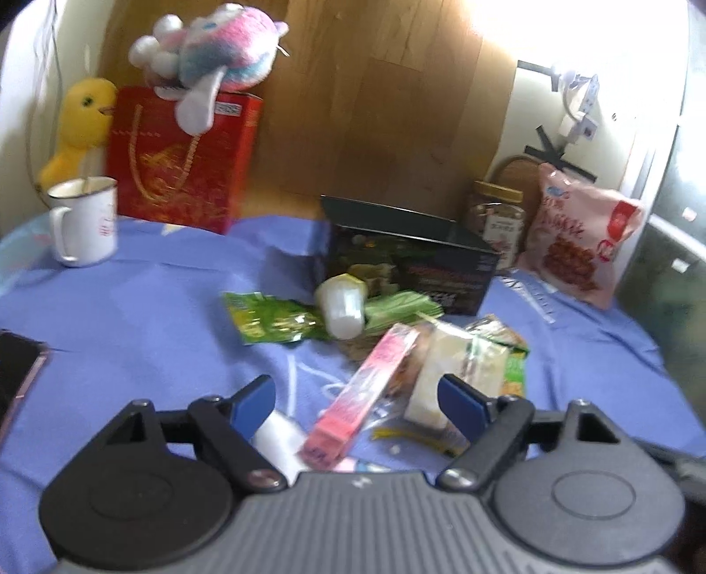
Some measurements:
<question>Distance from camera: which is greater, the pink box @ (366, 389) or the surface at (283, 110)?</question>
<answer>surface at (283, 110)</answer>
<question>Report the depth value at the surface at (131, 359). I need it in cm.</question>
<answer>19.6</answer>
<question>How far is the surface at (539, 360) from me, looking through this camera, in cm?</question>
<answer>32.7</answer>
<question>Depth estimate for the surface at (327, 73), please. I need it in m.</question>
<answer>0.422</answer>
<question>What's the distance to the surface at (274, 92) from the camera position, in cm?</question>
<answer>42.8</answer>
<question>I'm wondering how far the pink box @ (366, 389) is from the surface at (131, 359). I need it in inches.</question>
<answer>6.8</answer>
